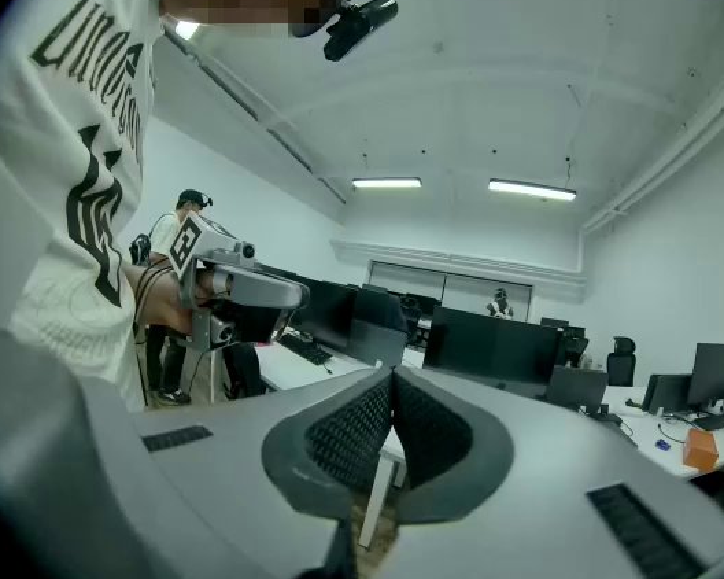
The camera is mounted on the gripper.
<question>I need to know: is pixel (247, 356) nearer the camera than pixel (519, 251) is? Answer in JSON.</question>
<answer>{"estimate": true}</answer>
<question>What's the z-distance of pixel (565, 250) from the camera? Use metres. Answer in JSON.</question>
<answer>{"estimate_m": 2.74}</answer>
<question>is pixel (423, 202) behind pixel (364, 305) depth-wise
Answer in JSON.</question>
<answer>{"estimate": true}</answer>
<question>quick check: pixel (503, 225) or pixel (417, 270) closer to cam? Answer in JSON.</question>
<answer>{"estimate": "pixel (503, 225)"}</answer>
